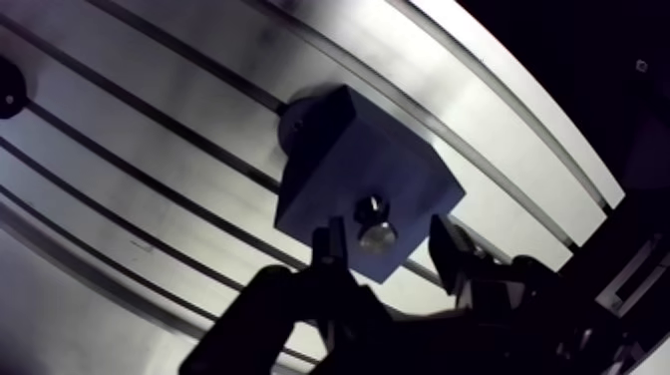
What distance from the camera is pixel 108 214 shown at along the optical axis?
282 mm

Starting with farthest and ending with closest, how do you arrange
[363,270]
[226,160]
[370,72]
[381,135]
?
[226,160] > [370,72] > [363,270] > [381,135]

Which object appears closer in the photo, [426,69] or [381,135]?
[381,135]

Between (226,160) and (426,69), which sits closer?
(426,69)

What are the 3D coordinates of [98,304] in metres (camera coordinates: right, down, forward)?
(-0.213, 0.109, 0.311)

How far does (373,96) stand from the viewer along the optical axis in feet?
0.789

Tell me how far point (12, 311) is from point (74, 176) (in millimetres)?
231

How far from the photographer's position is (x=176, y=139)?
25.2 centimetres

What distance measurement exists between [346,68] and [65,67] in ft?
0.663

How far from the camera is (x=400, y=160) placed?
0.184 meters

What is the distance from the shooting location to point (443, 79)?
0.234 meters

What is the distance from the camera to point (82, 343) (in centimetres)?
34.0

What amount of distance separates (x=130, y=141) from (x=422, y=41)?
212 millimetres

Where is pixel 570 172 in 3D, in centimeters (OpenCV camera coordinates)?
(20.8, -1.6, 26.9)

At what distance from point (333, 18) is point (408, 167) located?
0.341 feet

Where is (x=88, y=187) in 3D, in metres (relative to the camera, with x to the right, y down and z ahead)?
(-0.187, -0.003, 0.267)

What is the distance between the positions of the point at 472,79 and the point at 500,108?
31mm

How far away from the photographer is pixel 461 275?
5.19 inches

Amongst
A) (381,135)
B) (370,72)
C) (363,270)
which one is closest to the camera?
(381,135)

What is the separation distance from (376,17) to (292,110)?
78 mm

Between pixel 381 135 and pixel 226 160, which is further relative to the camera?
pixel 226 160

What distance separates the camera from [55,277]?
0.966 ft

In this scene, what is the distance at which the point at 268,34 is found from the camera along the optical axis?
0.722 feet
